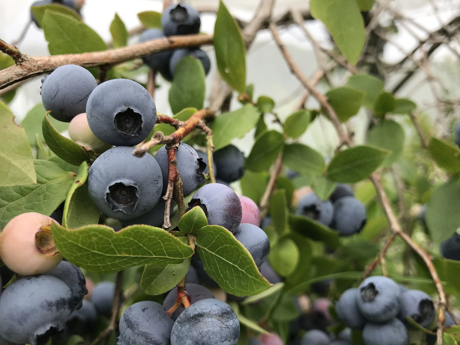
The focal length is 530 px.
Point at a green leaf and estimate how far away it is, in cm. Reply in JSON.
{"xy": [119, 247], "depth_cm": 11.5}
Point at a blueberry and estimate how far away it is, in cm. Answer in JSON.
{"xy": [124, 183], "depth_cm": 12.0}
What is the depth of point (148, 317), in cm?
13.4
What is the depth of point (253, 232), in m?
0.14
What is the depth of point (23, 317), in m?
0.12
